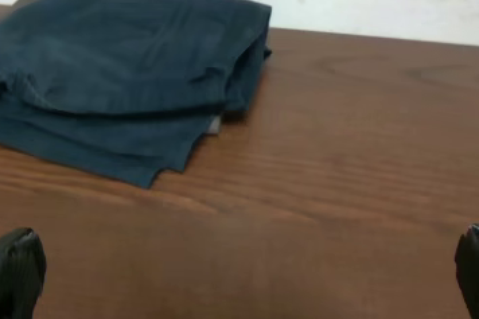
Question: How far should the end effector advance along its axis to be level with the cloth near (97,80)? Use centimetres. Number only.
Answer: 26.1

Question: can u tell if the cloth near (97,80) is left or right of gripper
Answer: left

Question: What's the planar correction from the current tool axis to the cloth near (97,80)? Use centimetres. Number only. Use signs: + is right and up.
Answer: [-12.9, -7.7]

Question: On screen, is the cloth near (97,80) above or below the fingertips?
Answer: above

